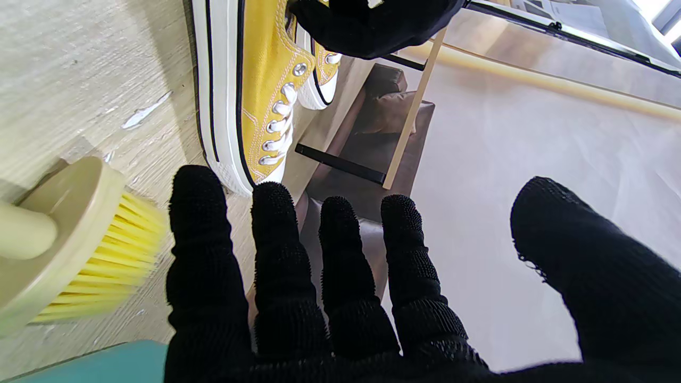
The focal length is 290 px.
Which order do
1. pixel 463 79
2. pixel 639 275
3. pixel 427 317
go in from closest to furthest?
pixel 639 275, pixel 427 317, pixel 463 79

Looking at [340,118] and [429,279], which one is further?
[340,118]

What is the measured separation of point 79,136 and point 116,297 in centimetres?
10.3

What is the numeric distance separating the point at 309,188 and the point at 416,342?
0.550 m

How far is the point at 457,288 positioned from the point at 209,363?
542mm

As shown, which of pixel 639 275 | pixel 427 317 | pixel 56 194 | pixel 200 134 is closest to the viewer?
pixel 639 275

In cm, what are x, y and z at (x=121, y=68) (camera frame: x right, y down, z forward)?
(-12.4, -6.6, 15.7)

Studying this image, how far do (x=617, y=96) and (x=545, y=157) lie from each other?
40.2 cm

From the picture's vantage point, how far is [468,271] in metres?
0.551

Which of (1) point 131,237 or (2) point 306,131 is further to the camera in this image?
(2) point 306,131

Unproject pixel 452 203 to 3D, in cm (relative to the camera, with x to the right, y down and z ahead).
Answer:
(22.7, 3.1, 62.9)

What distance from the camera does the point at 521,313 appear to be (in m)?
0.509

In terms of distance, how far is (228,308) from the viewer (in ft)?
0.252

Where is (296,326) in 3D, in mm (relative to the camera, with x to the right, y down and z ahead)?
(-14, 38, 80)

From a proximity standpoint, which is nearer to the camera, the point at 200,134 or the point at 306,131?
the point at 200,134

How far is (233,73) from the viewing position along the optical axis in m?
0.203

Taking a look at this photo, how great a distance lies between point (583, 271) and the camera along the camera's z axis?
62mm

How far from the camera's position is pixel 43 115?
12.9 centimetres

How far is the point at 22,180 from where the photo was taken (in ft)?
0.423

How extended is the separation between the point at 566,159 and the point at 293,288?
2.723 feet

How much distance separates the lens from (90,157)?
143 mm

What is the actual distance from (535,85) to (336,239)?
3.229ft

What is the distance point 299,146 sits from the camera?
0.476m
